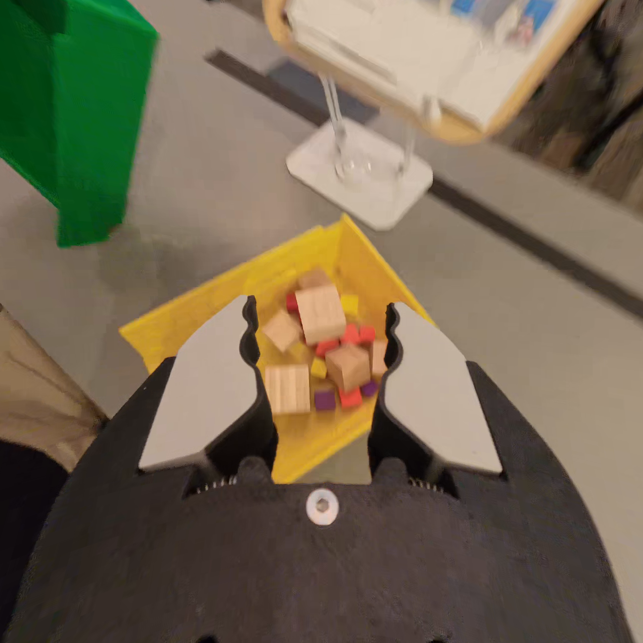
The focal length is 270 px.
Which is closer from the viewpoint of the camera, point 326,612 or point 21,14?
point 326,612

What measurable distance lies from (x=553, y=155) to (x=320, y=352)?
73.76 inches

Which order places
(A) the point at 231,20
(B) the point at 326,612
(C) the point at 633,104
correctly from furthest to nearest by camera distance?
(C) the point at 633,104, (A) the point at 231,20, (B) the point at 326,612

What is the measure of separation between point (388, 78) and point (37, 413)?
0.602 m

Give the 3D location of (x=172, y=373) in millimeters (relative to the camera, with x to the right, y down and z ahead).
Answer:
(-45, 16, 82)

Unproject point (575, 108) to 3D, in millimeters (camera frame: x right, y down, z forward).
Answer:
(1454, -1222, 1546)

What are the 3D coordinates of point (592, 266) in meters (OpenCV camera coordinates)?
(0.425, -0.086, 0.423)

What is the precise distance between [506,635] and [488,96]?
0.385m

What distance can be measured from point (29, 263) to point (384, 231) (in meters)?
0.556

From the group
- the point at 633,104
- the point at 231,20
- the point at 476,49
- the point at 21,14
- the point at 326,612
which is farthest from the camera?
the point at 633,104

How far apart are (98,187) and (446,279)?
0.491 metres

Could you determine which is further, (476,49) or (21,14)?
(21,14)

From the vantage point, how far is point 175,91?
54.5 cm

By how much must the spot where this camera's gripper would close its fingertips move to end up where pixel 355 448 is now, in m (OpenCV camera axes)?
(0.042, 0.168, 0.193)

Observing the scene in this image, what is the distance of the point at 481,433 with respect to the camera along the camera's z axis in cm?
6.7

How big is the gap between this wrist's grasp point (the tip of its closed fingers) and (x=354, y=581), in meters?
0.114

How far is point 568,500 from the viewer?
2.15 inches

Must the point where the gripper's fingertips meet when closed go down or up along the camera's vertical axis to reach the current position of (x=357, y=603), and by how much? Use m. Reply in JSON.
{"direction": "down", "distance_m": 0.051}

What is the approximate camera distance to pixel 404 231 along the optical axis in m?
0.442

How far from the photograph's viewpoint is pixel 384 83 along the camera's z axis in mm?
293

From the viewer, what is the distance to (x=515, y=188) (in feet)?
1.554

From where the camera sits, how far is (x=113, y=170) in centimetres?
33.9

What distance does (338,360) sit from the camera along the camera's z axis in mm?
320

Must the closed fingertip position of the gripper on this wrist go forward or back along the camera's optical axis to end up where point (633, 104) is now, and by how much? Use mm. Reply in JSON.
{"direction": "forward", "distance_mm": 1127}

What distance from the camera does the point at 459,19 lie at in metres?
0.266

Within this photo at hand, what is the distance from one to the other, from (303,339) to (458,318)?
0.745 feet

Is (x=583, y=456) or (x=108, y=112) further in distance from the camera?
(x=583, y=456)
